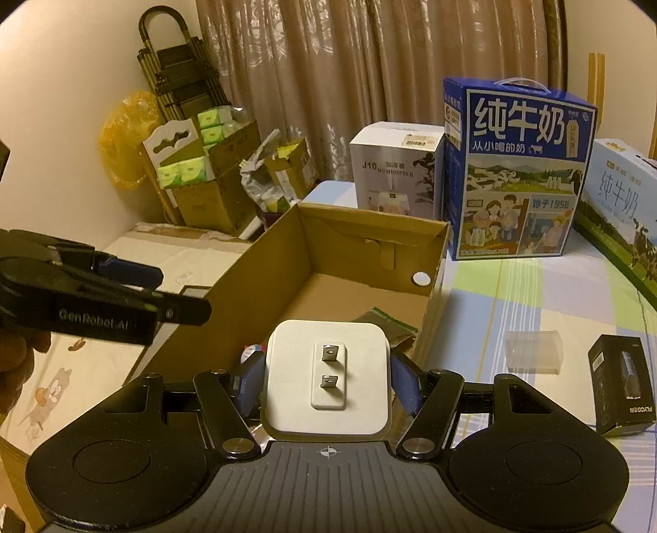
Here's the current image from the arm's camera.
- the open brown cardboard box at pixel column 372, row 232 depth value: 0.39 m.
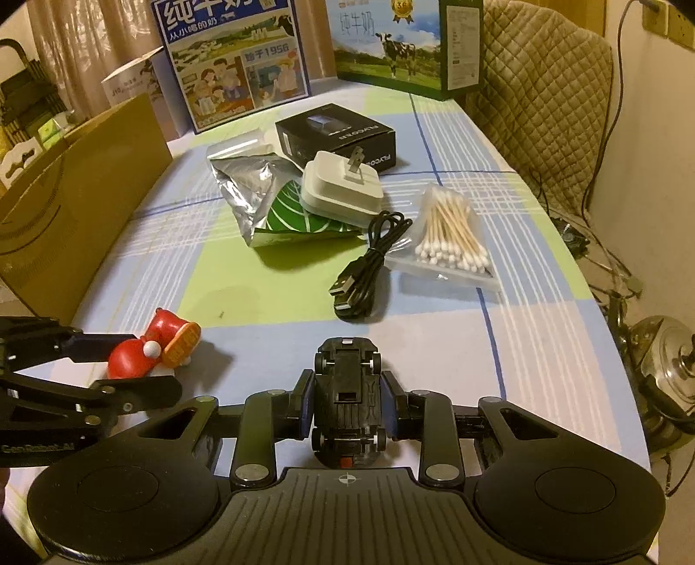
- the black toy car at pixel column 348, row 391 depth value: 0.13 m.
